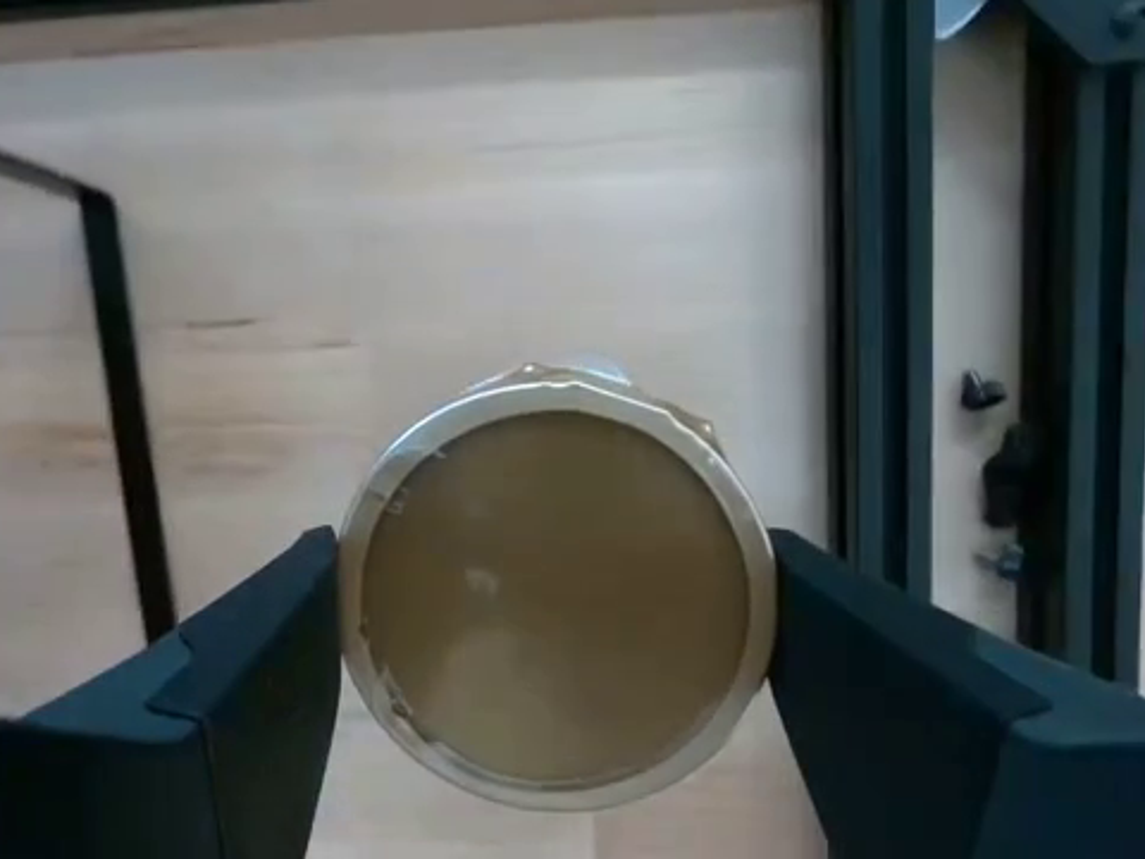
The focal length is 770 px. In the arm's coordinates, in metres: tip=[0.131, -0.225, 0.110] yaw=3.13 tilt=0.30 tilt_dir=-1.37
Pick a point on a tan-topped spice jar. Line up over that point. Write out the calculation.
Tan-topped spice jar: pixel (554, 607)
Going straight down, the gripper lands at: (552, 563)
Gap right in the picture ≈ 0.000 m
Gap up in the picture ≈ -0.003 m
Picture right, in the arm's axes = (cos(yaw), sin(yaw)) = (cos(3.13), sin(3.13)) = (-1.000, 0.012)
Picture up, in the arm's axes = (-sin(yaw), cos(yaw)) = (-0.012, -1.000)
Move = gap right × picture right + gap up × picture up = 0.000 × (-1.000, 0.012) + (-0.003) × (-0.012, -1.000) = (0.000, 0.003) m
New position = tip + move = (0.131, -0.225) + (0.000, 0.003) = (0.131, -0.222) m
Length of the move = √(0.000² + 0.003²) = 0.003 m
Lined up already (within 0.02 m)? 0.003 < 0.02, so yes
